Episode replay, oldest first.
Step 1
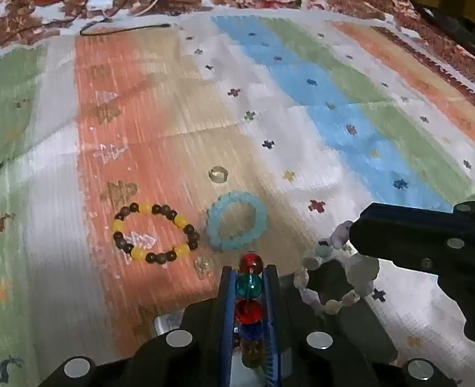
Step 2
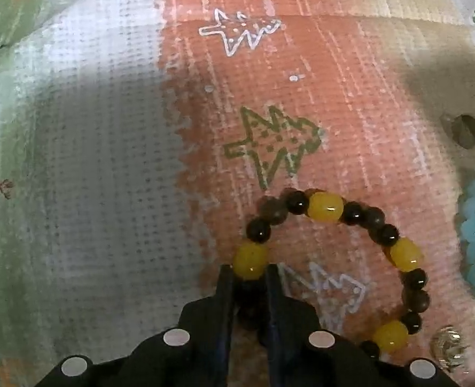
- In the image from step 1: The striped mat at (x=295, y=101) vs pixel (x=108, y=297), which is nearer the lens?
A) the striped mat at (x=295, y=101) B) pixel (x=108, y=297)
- B
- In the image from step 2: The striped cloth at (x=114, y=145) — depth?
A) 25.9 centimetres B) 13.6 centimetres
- B
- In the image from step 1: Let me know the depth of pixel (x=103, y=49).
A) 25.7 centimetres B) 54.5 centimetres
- B
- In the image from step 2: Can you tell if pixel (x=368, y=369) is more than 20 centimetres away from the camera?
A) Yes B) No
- B
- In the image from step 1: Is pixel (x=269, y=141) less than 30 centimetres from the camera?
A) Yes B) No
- B
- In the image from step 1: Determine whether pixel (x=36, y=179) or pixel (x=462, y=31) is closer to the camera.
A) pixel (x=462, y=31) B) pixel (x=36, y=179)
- B
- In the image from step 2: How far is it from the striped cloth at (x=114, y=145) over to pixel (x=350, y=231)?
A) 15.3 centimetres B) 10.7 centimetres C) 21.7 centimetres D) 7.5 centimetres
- B
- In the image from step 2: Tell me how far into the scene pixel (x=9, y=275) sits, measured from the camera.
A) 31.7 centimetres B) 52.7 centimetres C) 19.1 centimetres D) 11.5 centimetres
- D
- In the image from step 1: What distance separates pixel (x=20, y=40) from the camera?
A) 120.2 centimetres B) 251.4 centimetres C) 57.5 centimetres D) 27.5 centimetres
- C
